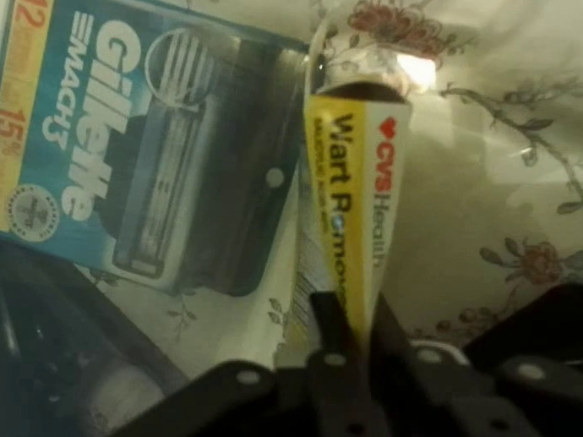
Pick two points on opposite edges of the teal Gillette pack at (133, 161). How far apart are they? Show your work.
Real size: about 9.3 cm
Edge pixels: (106, 271), (172, 7)
Apparent size = sqrt((172 - 106)^2 + (271 - 7)^2) = 272 px
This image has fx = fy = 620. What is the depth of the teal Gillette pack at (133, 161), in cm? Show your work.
Distance = focal length * real size / apparent size = 620 * 9.3 / 272 = 21.2 cm
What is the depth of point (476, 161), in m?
0.218
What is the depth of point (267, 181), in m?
0.241
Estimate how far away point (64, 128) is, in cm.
21.4
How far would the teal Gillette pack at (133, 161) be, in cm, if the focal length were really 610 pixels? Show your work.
Distance = focal length * real size / apparent size = 610 * 9.3 / 272 = 20.9 cm
